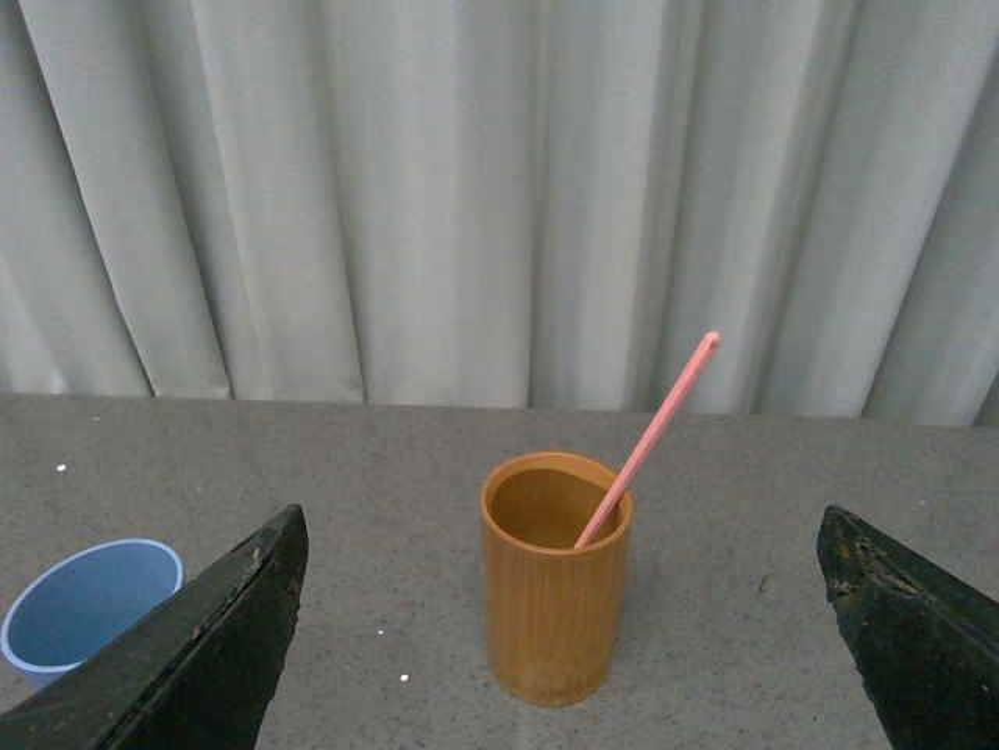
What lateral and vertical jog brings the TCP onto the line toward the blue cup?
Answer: left 0.229 m; down 0.195 m
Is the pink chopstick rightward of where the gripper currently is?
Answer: yes
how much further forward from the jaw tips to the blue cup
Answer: about 0.150 m
